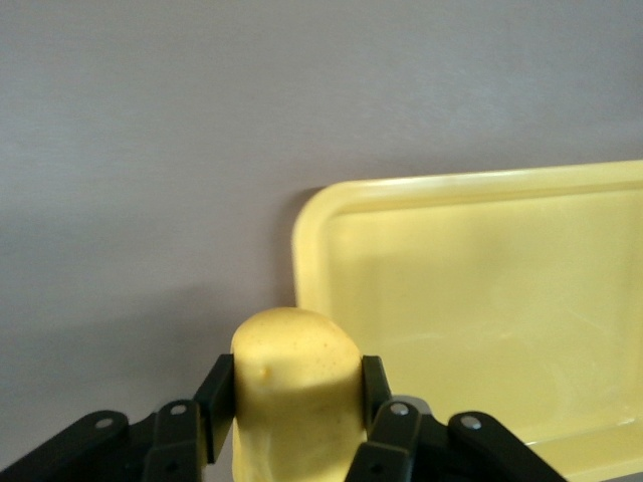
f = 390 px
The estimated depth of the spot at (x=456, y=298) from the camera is 28cm.
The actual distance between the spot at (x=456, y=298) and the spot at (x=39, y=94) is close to 29cm.
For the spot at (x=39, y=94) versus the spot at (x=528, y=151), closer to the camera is the spot at (x=39, y=94).
